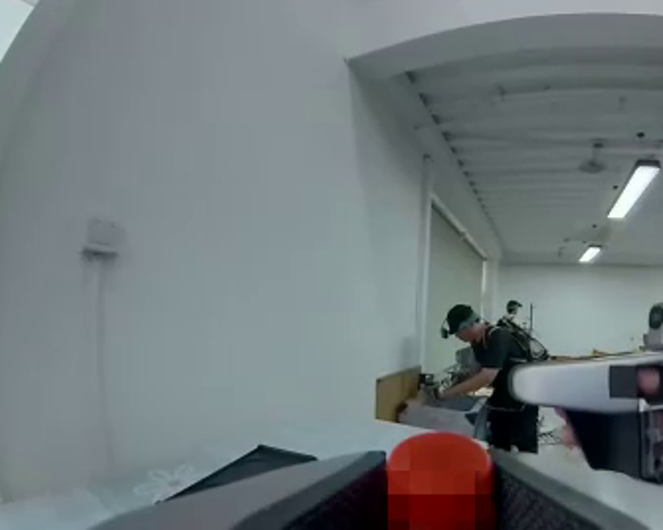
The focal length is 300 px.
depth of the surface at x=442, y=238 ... 3.14 m
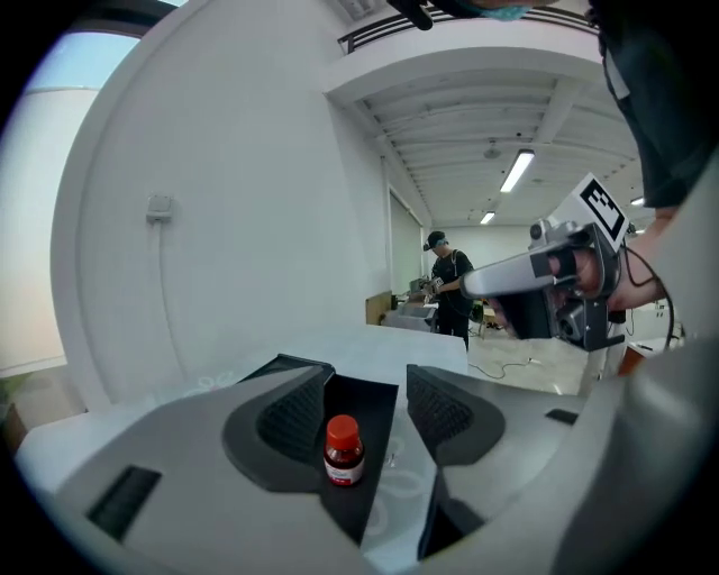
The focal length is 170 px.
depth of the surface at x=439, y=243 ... 1.51 m
